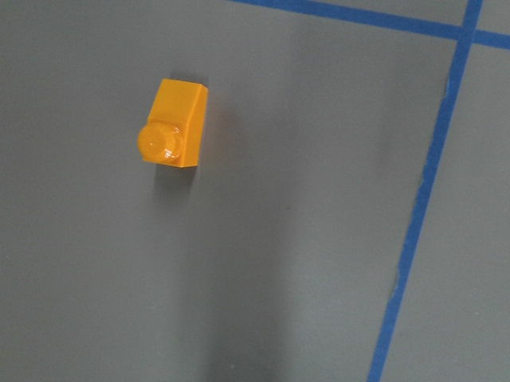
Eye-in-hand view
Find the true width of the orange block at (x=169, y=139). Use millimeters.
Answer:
42 millimeters
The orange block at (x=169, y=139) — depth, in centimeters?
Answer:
25.0 centimeters
